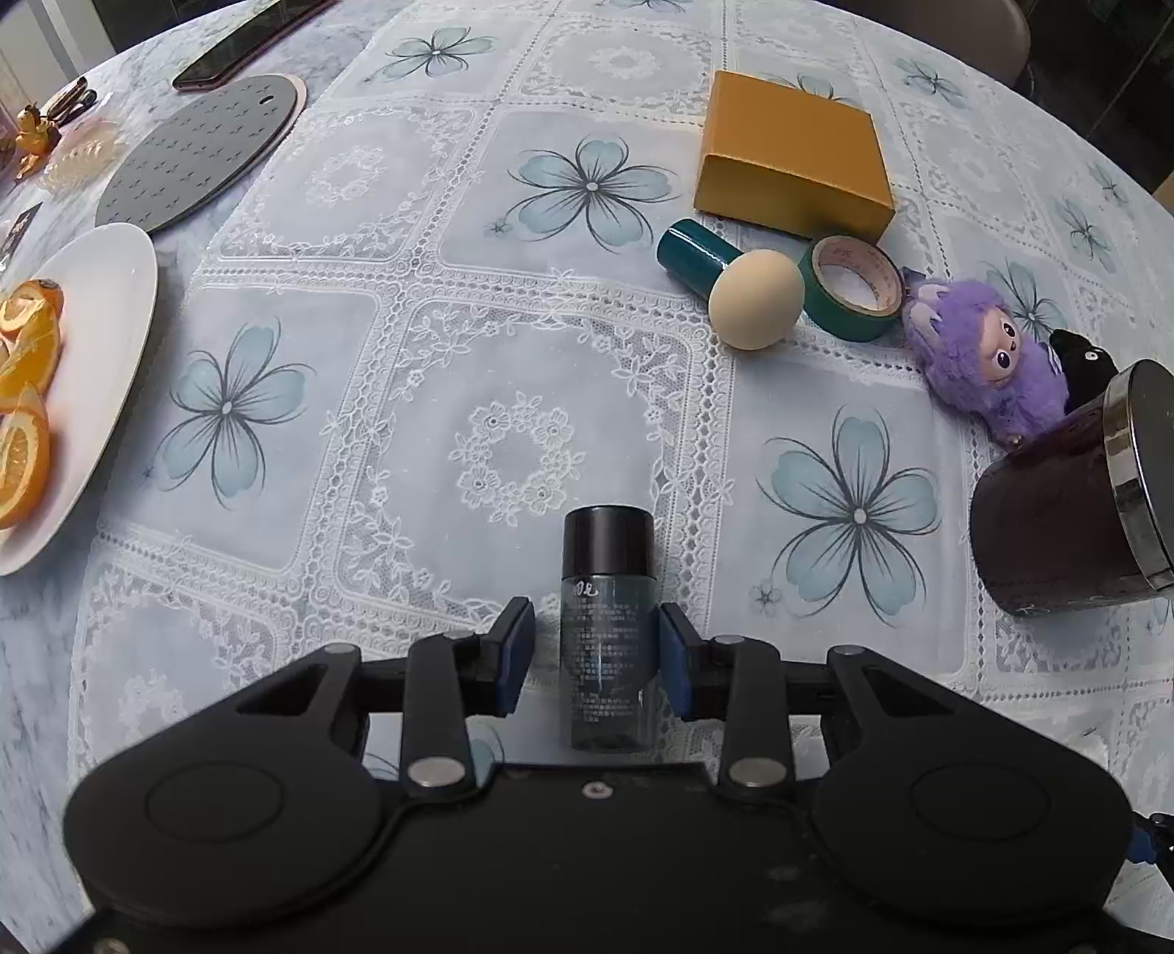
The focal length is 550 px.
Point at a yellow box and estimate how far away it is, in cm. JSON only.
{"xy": [792, 160], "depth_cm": 19.1}
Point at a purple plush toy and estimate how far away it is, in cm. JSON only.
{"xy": [972, 352], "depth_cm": 17.3}
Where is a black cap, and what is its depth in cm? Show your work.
Pixel: (605, 541)
Edge pixels: (563, 541), (652, 541)
Size in the image = 652 - 563 = 89 px
True size ≈ 2.5 cm
Depth = focal length * true size / size in the image = 550 * 2.5 / 89 = 15.4 cm
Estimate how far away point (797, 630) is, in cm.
17.1
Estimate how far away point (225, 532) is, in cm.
16.8
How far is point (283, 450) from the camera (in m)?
0.178
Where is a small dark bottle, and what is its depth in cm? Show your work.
Pixel: (609, 588)
Edge pixels: (608, 505), (608, 751)
Size in the image = 751 - 505 = 246 px
True size ≈ 6.7 cm
Depth = focal length * true size / size in the image = 550 * 6.7 / 246 = 15.0 cm
